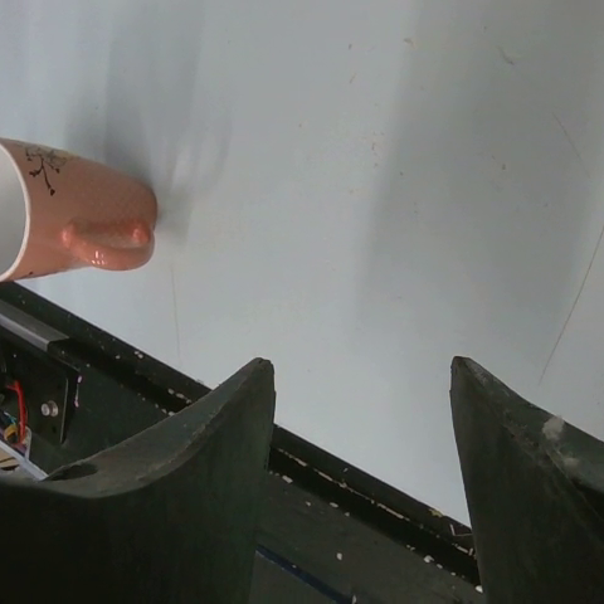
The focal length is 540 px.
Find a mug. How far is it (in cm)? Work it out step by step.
Position in the image: (50, 214)
Endpoints: (50, 147), (50, 273)
Size in pixels = 273 - 147 = 126 px
Real size ~ 7.3 cm
Depth = focal length * real size / size in pixels = 540 * 7.3 / 126 = 31.3 cm
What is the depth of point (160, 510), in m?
0.07
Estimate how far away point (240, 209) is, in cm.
35.0
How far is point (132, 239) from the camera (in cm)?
35.9
